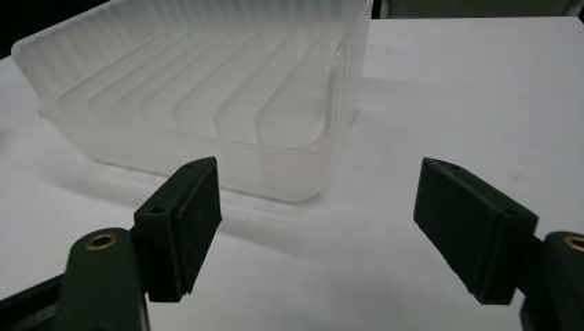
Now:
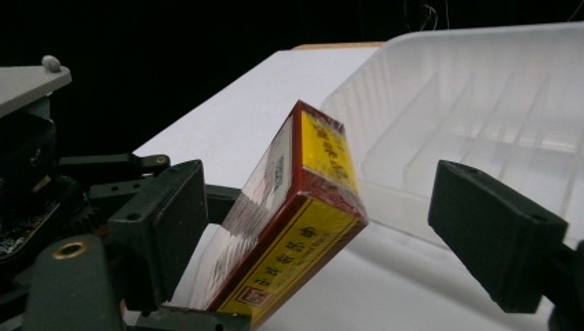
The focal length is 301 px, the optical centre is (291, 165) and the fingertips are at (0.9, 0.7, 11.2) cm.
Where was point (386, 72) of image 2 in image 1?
[116, 22]
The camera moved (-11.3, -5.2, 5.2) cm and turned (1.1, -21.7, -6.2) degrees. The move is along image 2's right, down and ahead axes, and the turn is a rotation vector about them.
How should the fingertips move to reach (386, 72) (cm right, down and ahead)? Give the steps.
In image 1: (116, 22)
Lens distortion: small
Without the rotation = (116, 22) rotated by (-1.1, 21.7, 6.2) degrees = (260, 35)
Parallax in x = 260 − 386 = -126 px
Pixels from centre = 260 − 291 = -31 px
Depth = (focal length × move right − pixels from centre × move ahead) / parallax = (301 × (-11.3) − (-31) × 5.2) / (-126) = (-3401.3 − (-161.2)) / (-126) = -3240.1 / (-126) = 25.7 cm
Right of the camera = (x − centre x) × depth / focal length = (386 − 291) × 25.7 / 301 = 8.1 cm
Down from the camera = (y − centre y) × depth / focal length = (72 − 165) × 25.7 / 301 = -7.9 cm
From the fingertips = (right, down, depth) − fingertips = (8.1, -7.9, 25.7) − (0.9, 0.7, 11.2) = (7.2, -8.6, 14.5) cm
Between the fingers? no
